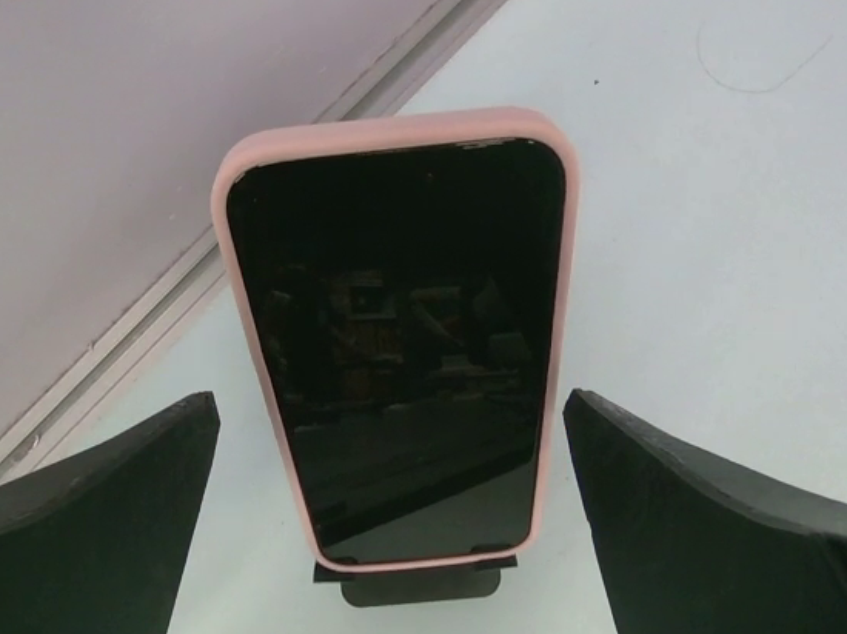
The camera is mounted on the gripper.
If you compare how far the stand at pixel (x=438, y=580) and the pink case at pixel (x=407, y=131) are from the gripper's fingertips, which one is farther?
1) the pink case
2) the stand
2) the stand
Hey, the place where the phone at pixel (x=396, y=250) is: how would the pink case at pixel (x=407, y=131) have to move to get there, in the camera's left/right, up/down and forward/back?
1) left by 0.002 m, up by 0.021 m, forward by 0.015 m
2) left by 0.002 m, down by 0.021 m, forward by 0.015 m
2) left by 0.002 m, down by 0.021 m, forward by 0.015 m
